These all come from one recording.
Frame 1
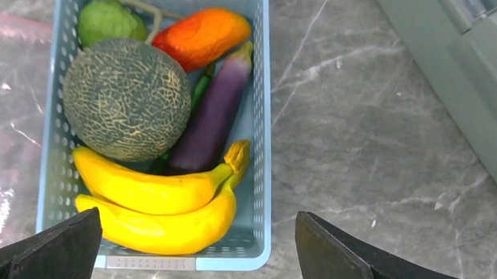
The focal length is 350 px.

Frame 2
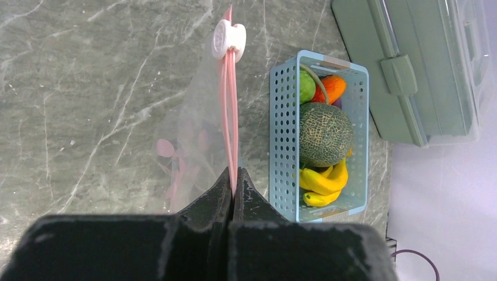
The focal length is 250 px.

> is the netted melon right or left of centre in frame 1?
left
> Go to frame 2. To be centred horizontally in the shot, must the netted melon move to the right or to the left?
left
